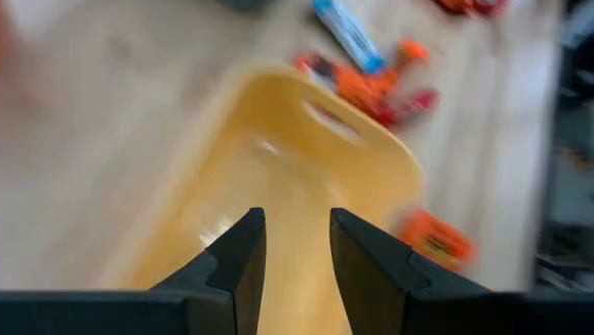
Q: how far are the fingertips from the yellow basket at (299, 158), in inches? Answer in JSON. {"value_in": 6.7}
